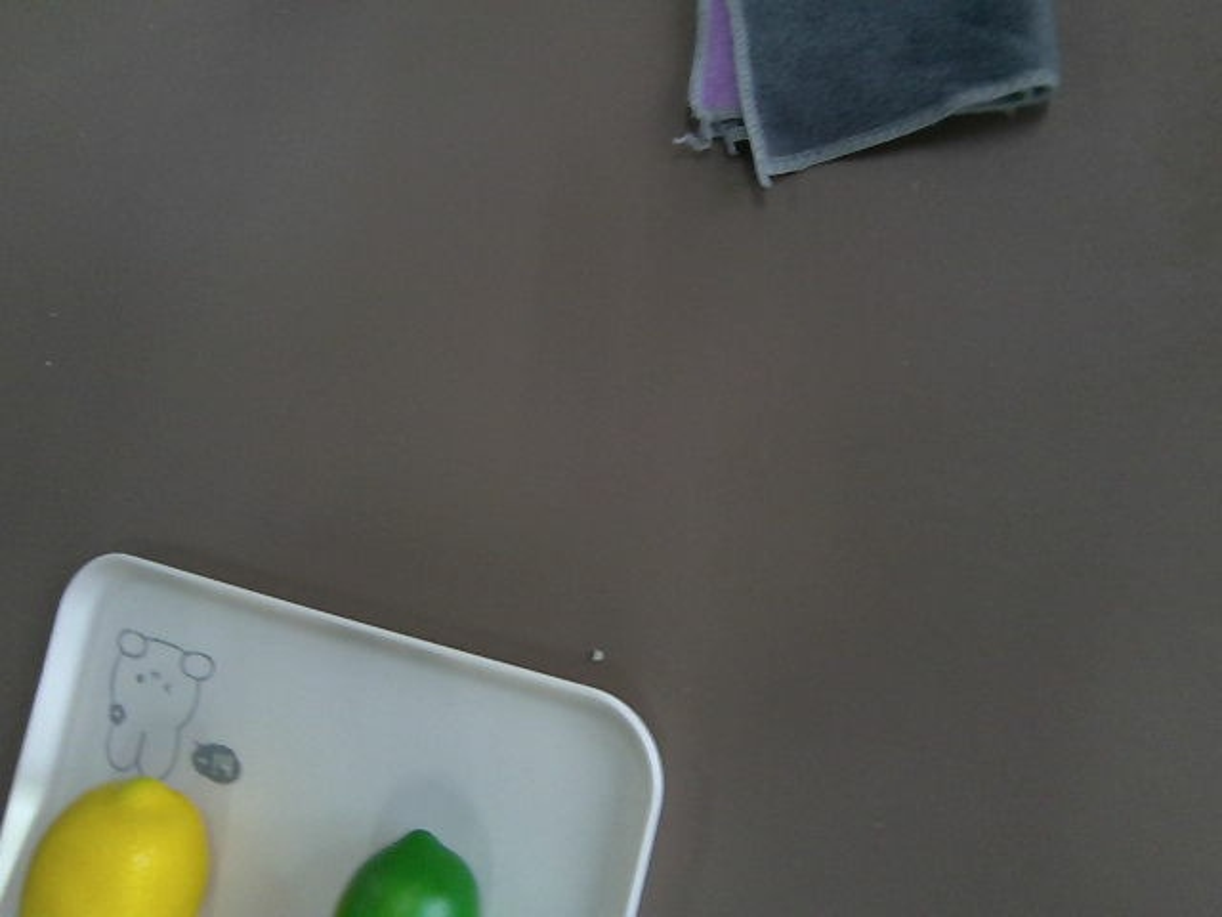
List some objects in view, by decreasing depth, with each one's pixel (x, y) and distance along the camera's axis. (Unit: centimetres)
- white tray: [308, 742], 37.8 cm
- yellow lemon: [138, 847], 35.1 cm
- gray cloth: [818, 81], 32.9 cm

